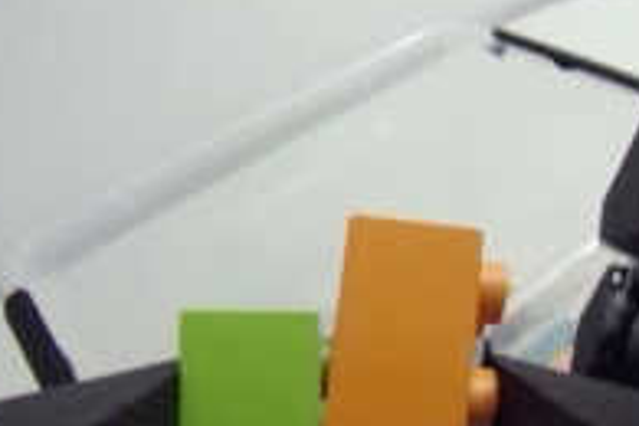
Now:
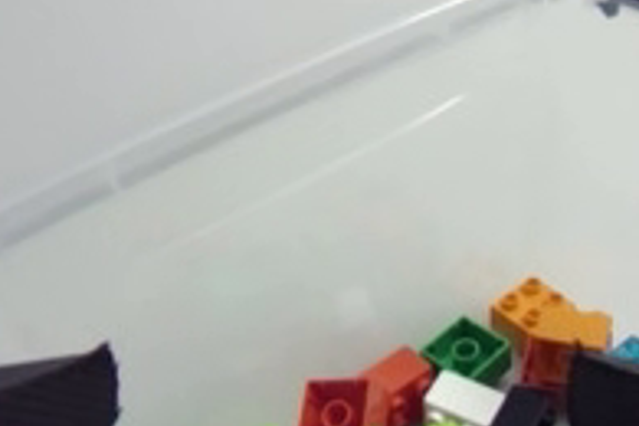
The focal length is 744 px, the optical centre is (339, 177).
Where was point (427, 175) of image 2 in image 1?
[366, 191]
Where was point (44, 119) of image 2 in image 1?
[67, 173]
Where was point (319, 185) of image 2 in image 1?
[282, 204]
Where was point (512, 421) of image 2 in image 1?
hidden
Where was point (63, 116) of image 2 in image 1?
[83, 169]
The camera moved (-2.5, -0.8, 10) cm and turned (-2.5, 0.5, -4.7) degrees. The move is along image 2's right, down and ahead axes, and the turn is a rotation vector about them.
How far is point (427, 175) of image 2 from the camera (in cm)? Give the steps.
In image 1: (366, 191)
Lens distortion: small
With the camera's turn undone = (366, 191) rotated by (2.5, -0.5, 4.7) degrees = (360, 160)
Shift in x = 360 − 427 = -67 px
Pixels from centre = 360 − 339 = 21 px
Depth = (focal length × move right − pixels from centre × move ahead) ÷ shift = (744 × (-2.5) − 21 × 10) ÷ (-67) = (-1860 − 210) ÷ (-67) = -2070 ÷ (-67) = 30.9 cm
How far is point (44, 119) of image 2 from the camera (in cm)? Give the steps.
In image 1: (67, 173)
Lens distortion: too large to triangulate
Depth by eye ≈ 47.3 cm
